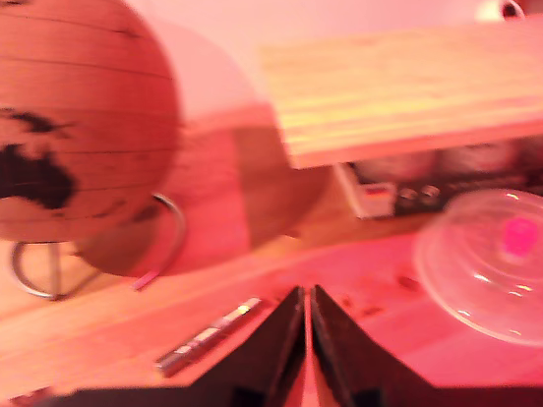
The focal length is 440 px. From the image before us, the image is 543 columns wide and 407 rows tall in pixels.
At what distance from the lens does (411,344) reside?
0.412m

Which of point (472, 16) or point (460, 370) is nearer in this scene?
point (460, 370)

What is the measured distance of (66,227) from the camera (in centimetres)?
39.9

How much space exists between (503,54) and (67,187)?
0.560m

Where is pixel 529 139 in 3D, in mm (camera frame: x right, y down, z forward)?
(298, -75, 502)

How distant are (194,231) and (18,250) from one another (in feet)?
0.706

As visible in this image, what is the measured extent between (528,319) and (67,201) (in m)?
0.419

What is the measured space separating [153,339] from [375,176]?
30.0 cm

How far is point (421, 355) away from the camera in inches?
15.86

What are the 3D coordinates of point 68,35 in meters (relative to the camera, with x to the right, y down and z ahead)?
(-0.150, -0.125, 0.342)

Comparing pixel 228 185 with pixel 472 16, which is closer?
pixel 228 185

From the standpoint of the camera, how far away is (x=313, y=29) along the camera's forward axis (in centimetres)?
75.0

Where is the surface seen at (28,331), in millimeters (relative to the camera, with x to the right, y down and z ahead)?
(-248, 132, 471)

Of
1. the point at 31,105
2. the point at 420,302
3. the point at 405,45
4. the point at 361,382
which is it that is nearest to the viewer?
the point at 361,382

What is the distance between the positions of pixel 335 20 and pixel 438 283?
49.5cm

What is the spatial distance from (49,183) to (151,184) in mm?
91

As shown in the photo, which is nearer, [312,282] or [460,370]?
[460,370]

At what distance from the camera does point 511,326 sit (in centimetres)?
40.0

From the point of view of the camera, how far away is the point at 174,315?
18.53 inches

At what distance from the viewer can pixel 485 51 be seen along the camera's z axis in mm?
603

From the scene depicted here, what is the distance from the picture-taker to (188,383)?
0.404 meters

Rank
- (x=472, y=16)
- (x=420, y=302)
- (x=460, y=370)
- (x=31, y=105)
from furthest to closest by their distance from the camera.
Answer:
(x=472, y=16), (x=420, y=302), (x=460, y=370), (x=31, y=105)

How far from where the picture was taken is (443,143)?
1.443 feet
